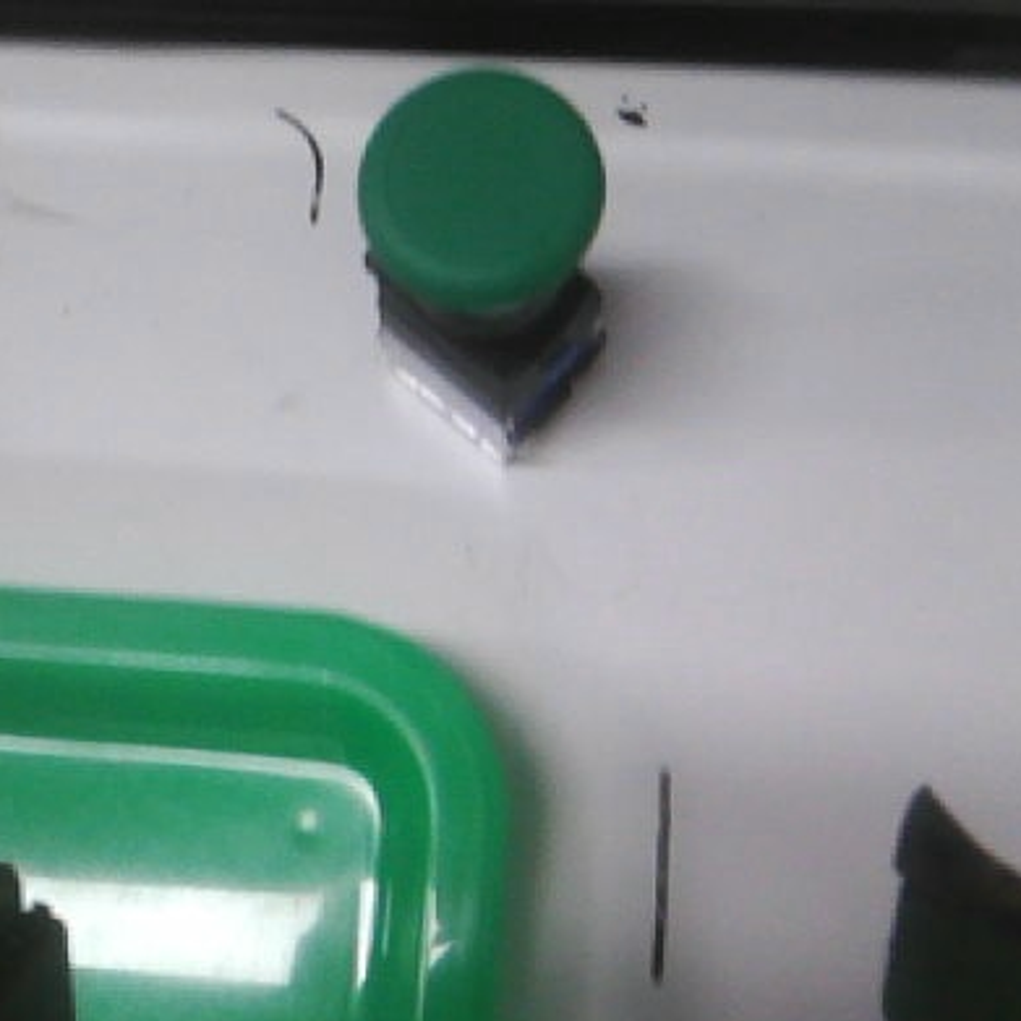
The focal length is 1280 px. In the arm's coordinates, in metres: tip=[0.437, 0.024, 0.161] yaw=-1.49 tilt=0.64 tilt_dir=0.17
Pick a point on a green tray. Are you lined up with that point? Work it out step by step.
Green tray: pixel (251, 797)
Going straight down, the gripper lands at: (520, 955)
Error right in the image ≈ -0.052 m
Error up in the image ≈ 0.030 m
Image right, in the arm's axes = (cos(yaw), sin(yaw)) = (cos(-1.49), sin(-1.49)) = (0.081, -0.997)
Image up, in the arm's axes = (-sin(yaw), cos(yaw)) = (0.997, 0.081)
Move = error right × image right + error up × image up = -0.052 × (0.081, -0.997) + 0.030 × (0.997, 0.081) = (0.026, 0.054) m
Goal = tip + move = (0.437, 0.024) + (0.026, 0.054) = (0.463, 0.078) m
Length of the move = √(0.026² + 0.054²) = 0.060 m
Lined up (within 0.02 m)? 0.060 ≥ 0.02, so no
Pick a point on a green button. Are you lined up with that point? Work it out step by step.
Green button: pixel (484, 163)
Going straight down, the gripper lands at: (520, 955)
Error right in the image ≈ 0.000 m
Error up in the image ≈ 0.119 m
Image right, in the arm's axes = (cos(yaw), sin(yaw)) = (cos(-1.49), sin(-1.49)) = (0.081, -0.997)
Image up, in the arm's axes = (-sin(yaw), cos(yaw)) = (0.997, 0.081)
Move = error right × image right + error up × image up = 0.000 × (0.081, -0.997) + 0.119 × (0.997, 0.081) = (0.119, 0.010) m
Goal = tip + move = (0.437, 0.024) + (0.119, 0.010) = (0.556, 0.034) m
Length of the move = √(0.119² + 0.010²) = 0.119 m
Lined up (within 0.02 m)? 0.119 ≥ 0.02, so no
